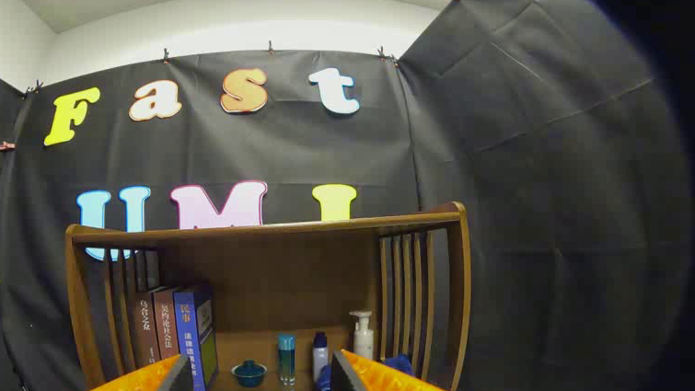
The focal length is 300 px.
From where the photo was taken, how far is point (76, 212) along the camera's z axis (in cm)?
78.5

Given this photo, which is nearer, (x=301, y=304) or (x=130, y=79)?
(x=301, y=304)

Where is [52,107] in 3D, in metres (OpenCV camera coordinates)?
(-1.297, -0.566, 0.844)

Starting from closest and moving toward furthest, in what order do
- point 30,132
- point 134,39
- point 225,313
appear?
point 225,313
point 30,132
point 134,39

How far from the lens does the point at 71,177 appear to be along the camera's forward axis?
2.650 feet

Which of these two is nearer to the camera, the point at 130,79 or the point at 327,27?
the point at 130,79

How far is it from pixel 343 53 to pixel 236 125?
0.707m

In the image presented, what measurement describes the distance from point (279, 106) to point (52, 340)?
56.77 inches

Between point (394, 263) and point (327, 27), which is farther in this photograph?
point (327, 27)

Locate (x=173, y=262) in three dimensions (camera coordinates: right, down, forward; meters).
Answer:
(-0.410, 0.181, 0.614)

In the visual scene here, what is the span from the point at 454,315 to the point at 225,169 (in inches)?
35.61

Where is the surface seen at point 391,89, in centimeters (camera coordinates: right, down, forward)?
(23.5, -56.3, 133.2)

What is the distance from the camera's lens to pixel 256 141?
106.7 centimetres

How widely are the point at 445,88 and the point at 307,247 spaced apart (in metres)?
1.027

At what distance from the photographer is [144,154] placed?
935 mm

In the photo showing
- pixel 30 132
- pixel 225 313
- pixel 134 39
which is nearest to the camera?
pixel 225 313

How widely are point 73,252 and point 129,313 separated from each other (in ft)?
0.720

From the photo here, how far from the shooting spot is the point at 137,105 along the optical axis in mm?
980

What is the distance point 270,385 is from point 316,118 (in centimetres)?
104.8

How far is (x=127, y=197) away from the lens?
0.869m

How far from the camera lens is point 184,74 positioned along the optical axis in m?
1.082

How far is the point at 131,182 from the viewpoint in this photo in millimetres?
889

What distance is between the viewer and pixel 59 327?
2.047ft
